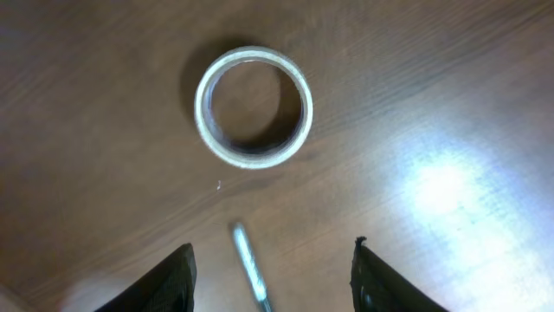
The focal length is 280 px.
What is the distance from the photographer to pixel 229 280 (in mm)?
297

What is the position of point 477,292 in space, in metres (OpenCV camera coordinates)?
(0.219, 0.148, 0.300)

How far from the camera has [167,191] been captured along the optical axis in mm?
263

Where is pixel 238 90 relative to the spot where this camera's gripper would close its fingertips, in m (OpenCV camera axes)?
(-0.030, -0.088, 0.138)

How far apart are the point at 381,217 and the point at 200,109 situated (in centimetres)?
19.4

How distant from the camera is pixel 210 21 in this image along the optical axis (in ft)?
0.710

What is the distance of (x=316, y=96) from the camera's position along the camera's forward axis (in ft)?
0.769

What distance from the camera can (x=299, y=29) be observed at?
0.218m

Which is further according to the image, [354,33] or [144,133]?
[144,133]

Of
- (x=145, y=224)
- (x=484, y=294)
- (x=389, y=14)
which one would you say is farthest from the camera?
(x=484, y=294)

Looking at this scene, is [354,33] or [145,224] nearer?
[354,33]

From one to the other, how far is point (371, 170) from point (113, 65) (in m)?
0.238

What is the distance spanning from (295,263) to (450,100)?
0.208 m

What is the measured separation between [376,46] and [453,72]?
2.68 inches

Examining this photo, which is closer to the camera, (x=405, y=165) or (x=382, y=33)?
(x=382, y=33)

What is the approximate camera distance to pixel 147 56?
0.225 meters

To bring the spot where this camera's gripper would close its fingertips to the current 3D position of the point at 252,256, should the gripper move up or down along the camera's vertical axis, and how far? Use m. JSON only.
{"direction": "down", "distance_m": 0.068}

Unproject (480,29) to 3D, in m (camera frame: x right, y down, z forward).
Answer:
(0.161, -0.097, 0.217)

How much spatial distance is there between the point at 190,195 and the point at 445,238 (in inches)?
10.00

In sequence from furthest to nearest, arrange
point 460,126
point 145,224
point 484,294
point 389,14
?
point 484,294 > point 145,224 > point 460,126 > point 389,14

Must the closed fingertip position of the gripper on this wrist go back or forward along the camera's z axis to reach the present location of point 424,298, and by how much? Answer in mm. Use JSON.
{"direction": "back", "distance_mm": 34}

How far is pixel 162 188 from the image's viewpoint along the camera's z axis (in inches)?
10.33

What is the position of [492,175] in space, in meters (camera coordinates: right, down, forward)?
(0.200, 0.019, 0.256)

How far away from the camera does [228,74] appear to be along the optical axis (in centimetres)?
22.9

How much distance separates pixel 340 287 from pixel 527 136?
22.5cm

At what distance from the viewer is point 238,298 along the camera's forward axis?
304 mm

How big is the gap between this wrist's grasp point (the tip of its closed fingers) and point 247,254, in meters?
0.201
